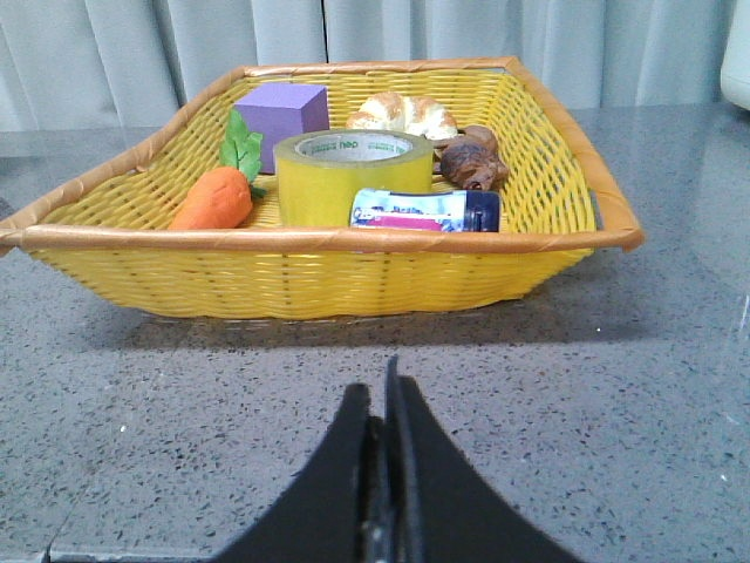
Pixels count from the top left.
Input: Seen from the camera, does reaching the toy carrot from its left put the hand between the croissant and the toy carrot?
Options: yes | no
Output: no
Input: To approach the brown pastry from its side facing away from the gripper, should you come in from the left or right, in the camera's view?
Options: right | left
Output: right
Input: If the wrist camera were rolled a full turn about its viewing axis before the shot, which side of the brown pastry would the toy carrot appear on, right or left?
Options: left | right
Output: left
